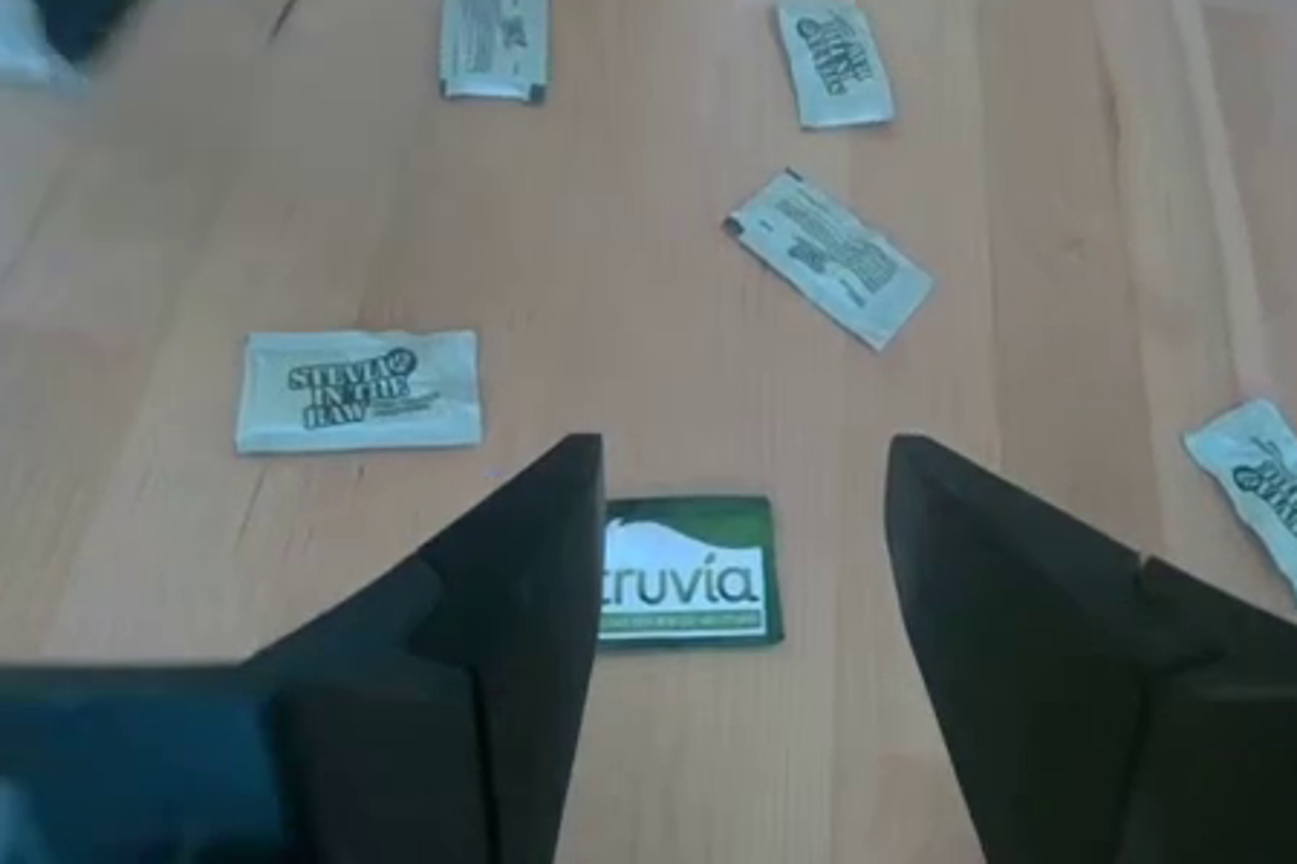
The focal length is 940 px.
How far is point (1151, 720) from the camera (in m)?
0.06
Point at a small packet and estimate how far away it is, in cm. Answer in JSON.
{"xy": [348, 391], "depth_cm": 25.2}
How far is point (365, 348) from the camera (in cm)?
25.9
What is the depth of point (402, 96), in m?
0.30
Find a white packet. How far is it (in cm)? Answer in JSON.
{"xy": [1246, 449], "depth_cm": 28.2}
